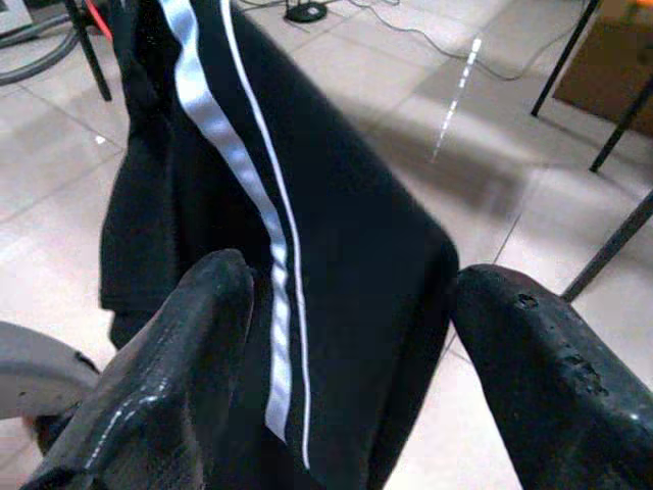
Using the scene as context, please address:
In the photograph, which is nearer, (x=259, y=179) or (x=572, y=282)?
(x=259, y=179)

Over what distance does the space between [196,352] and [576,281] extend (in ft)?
3.478

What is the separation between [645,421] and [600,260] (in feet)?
3.256

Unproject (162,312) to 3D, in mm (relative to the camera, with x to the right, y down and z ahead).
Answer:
(-26, 12, 68)

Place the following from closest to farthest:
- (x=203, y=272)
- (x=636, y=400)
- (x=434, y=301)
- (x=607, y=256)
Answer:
(x=636, y=400)
(x=203, y=272)
(x=434, y=301)
(x=607, y=256)

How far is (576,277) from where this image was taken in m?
0.934

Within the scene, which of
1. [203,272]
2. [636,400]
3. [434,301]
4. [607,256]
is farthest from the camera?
[607,256]

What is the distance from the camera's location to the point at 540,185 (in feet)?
3.912

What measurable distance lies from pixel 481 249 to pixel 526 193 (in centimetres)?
27.1

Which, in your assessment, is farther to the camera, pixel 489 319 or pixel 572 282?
pixel 572 282

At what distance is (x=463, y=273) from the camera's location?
0.315 feet

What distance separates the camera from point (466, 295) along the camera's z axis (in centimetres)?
9.2

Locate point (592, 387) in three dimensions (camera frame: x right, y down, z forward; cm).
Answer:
(3.9, 2.2, 5.9)

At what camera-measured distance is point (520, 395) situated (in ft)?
0.230

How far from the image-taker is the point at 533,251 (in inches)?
41.15

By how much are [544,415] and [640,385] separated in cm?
1.4

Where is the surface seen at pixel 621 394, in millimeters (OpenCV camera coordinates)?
(41, 22, 56)

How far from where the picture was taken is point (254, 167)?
138mm

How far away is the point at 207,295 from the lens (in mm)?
75

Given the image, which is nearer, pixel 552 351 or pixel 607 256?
pixel 552 351

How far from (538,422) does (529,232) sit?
1.137 m

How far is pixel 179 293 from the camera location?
2.94 inches
